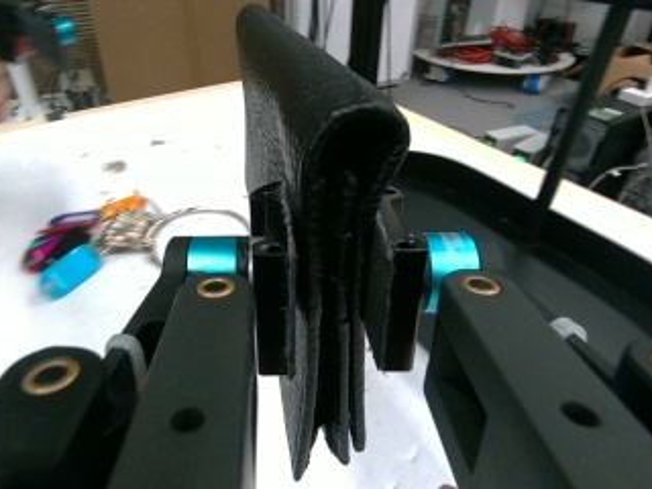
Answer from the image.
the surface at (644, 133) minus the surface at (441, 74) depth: -130.5 centimetres
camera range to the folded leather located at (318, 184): 8.5 centimetres
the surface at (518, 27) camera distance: 289.5 centimetres
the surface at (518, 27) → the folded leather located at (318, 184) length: 334.8 centimetres
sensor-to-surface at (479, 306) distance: 7.3 centimetres
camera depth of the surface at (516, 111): 246.3 centimetres
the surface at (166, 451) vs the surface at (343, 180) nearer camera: the surface at (166, 451)
